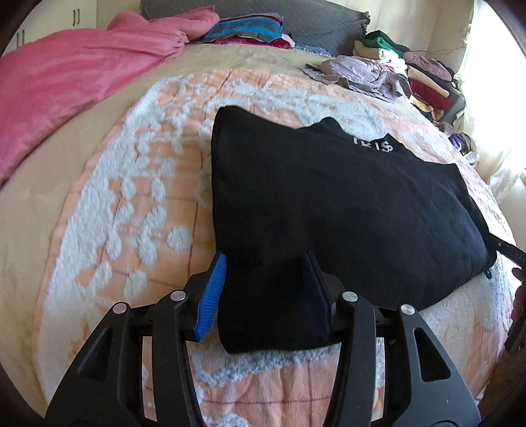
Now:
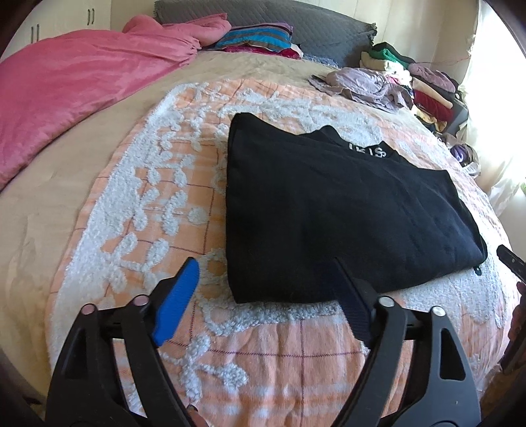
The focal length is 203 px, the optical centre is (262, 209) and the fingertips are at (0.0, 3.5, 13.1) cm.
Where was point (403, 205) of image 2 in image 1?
[420, 211]
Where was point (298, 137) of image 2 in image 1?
[295, 131]
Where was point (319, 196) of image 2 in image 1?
[322, 205]
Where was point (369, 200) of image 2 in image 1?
[382, 207]
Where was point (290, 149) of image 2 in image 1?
[286, 146]
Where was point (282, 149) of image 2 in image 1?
[276, 146]
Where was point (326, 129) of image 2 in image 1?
[327, 121]
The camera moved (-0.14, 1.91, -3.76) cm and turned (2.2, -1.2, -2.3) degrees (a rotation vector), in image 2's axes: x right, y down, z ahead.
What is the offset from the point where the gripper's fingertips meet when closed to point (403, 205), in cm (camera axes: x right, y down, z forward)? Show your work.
Match in image 1: (420, 211)
Lens distortion: too large to triangulate
Depth by eye ≈ 20.8 cm
Right of the camera ≈ 17.6 cm
Down from the camera ≈ -0.5 cm
Offset = (right, down, depth) − fingertips = (17.6, -0.5, 20.8) − (0.0, 3.5, 13.1) = (17.6, -4.0, 7.7) cm
Between the fingers? no
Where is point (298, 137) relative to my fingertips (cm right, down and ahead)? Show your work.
Match in image 1: (295, 131)
Lens distortion: small
Corrected for the turn = (295, 131) rotated by (-2.2, 1.2, 2.3) degrees = (302, 141)
Disparity in x = 302 − 298 = 4 px, too small to triangulate
Depth by eye ≈ 25.9 cm
Right of the camera ≈ 4.8 cm
Down from the camera ≈ -9.7 cm
Offset = (right, down, depth) − fingertips = (4.8, -9.7, 25.9) − (0.0, 3.5, 13.1) = (4.8, -13.2, 12.8) cm
Between the fingers? no
